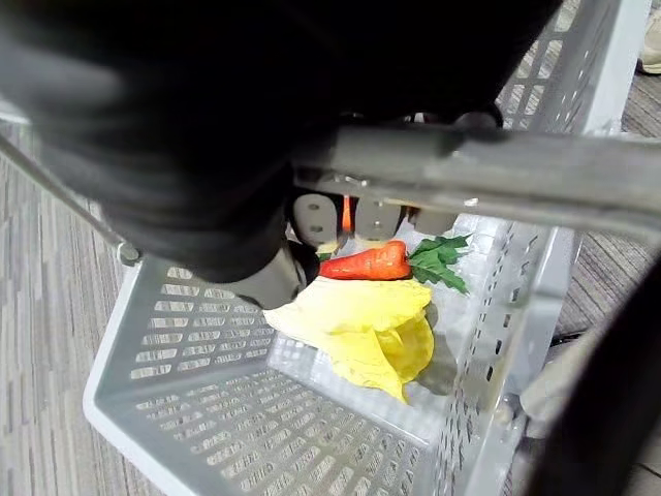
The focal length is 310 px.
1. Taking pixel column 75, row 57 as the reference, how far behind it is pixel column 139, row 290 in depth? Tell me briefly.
Roughly 217 mm farther from the camera.
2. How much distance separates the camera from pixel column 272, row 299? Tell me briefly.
Close to 103 mm.
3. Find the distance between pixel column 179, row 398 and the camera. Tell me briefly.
About 286 mm from the camera.
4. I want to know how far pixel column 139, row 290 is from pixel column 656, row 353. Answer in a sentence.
I'd say 327 mm.
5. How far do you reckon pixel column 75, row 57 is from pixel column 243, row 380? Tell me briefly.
About 361 mm apart.
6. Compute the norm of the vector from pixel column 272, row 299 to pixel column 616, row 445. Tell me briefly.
Best guess: 181 mm.
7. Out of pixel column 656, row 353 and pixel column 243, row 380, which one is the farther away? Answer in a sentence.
Pixel column 243, row 380 sits farther back.
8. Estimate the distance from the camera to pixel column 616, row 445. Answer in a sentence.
Pixel column 616, row 445 sits about 146 mm away.
